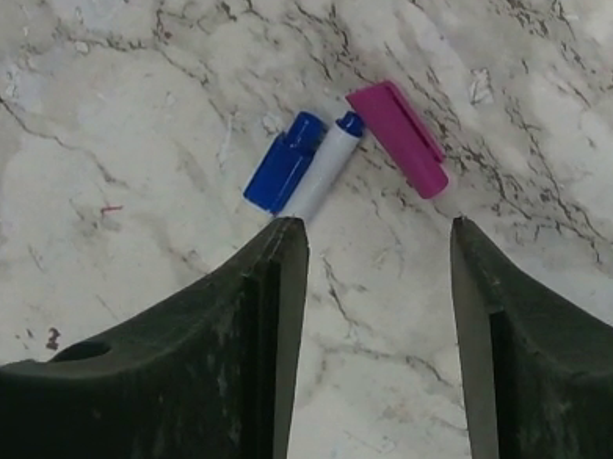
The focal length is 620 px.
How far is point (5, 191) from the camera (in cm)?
21.4
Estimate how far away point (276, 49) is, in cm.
19.6
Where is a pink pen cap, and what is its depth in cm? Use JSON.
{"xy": [383, 105], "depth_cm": 19.1}
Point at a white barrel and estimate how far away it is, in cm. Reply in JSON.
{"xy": [340, 141], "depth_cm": 19.5}
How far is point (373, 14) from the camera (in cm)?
19.2
